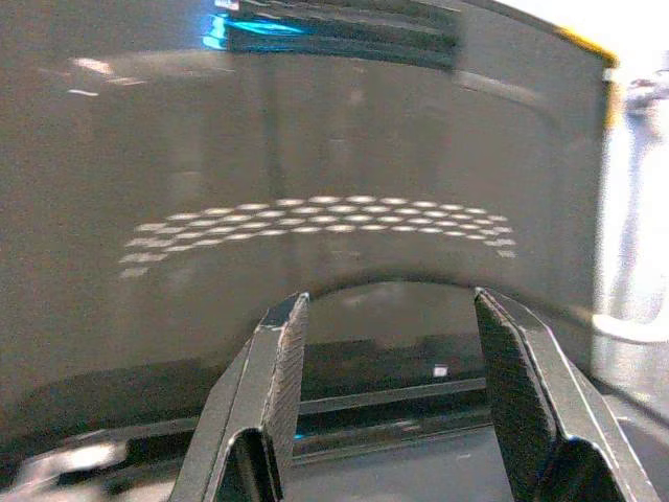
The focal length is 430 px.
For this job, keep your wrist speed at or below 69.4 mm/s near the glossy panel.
Range to the surface at 45,221? Measure in mm. A rough figure will do. 239
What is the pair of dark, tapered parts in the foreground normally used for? gripping and holding objects
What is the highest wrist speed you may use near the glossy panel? The highest wrist speed allowed is 69.4 mm/s.
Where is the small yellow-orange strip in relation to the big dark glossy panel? next to its upper right edge
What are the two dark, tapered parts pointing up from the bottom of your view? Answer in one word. Fingers
Depth to the spot located at 314,187, please. Measure in mm. A rough figure will do. 285
